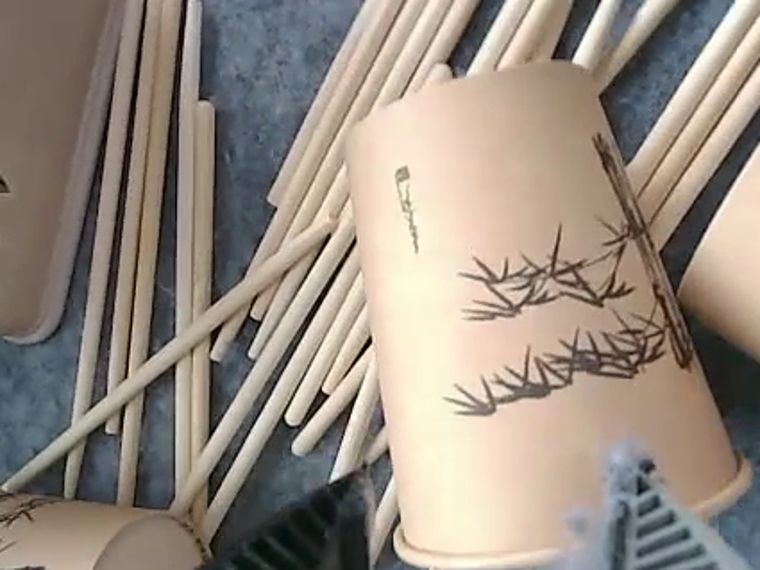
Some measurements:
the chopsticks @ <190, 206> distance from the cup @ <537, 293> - 13.3 centimetres
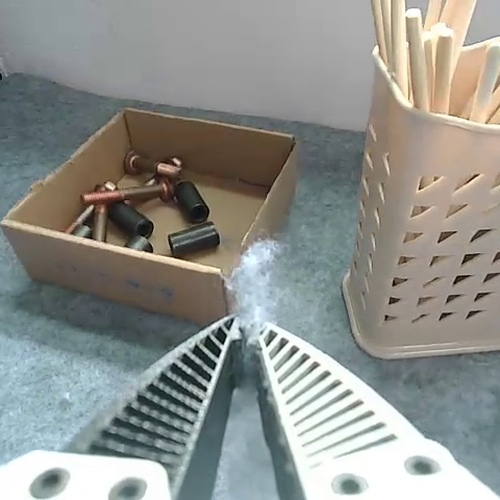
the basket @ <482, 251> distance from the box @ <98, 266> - 21.7 centimetres
